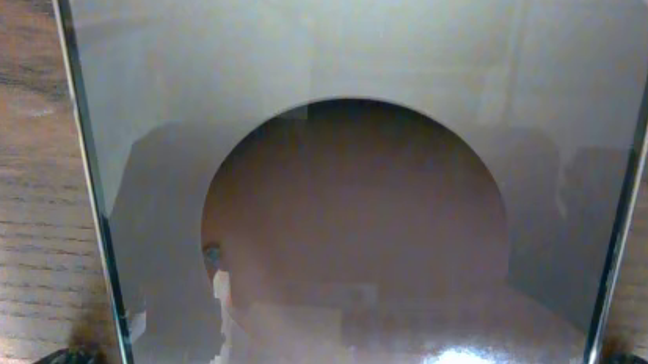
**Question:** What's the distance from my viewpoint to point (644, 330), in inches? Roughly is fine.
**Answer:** 3 in.

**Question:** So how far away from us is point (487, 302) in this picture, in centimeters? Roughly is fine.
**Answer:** 8 cm, roughly.

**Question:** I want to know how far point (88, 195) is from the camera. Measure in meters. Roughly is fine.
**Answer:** Close to 0.09 m.

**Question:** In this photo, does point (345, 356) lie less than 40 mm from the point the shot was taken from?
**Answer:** nope

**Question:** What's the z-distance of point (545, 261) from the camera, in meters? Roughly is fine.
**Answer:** The depth is 0.08 m.

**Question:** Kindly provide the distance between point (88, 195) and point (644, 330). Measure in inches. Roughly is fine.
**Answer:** Close to 4 in.

